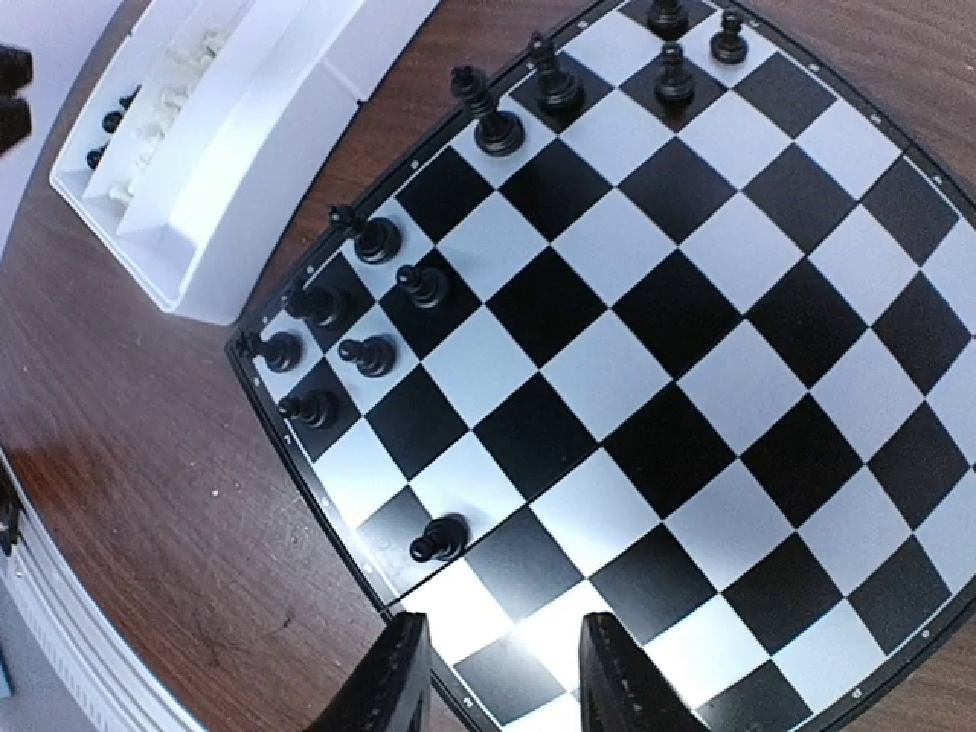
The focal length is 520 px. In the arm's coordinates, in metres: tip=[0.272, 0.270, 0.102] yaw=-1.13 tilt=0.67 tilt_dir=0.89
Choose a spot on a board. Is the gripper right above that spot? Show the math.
Board: pixel (687, 395)
Where the gripper would land: (576, 563)
Error right in the image ≈ 0.038 m
Error up in the image ≈ 0.054 m
Image right, in the arm's axes = (cos(yaw), sin(yaw)) = (cos(-1.13), sin(-1.13)) = (0.427, -0.904)
Image up, in the arm's axes = (-sin(yaw), cos(yaw)) = (0.904, 0.427)
Move = error right · image right + error up · image up = 0.038 · (0.427, -0.904) + 0.054 · (0.904, 0.427) = (0.065, -0.011) m
Goal = tip + move = (0.272, 0.270) + (0.065, -0.011) = (0.337, 0.259) m
Distance to move = √(0.065² + (-0.011)²) = 0.066 m
Lined up (within 0.02 m)? 0.066 ≥ 0.02, so no
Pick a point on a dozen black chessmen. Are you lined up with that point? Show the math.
Dozen black chessmen: pixel (499, 133)
Where the gripper would land: (576, 563)
Error right in the image ≈ -0.019 m
Error up in the image ≈ 0.153 m
Image right, in the arm's axes = (cos(yaw), sin(yaw)) = (cos(-1.13), sin(-1.13)) = (0.427, -0.904)
Image up, in the arm's axes = (-sin(yaw), cos(yaw)) = (0.904, 0.427)
Move = error right · image right + error up · image up = -0.019 · (0.427, -0.904) + 0.153 · (0.904, 0.427) = (0.130, 0.083) m
Goal = tip + move = (0.272, 0.270) + (0.130, 0.083) = (0.402, 0.353) m
Distance to move = √(0.130² + 0.083²) = 0.154 m
Lined up (within 0.02 m)? 0.154 ≥ 0.02, so no
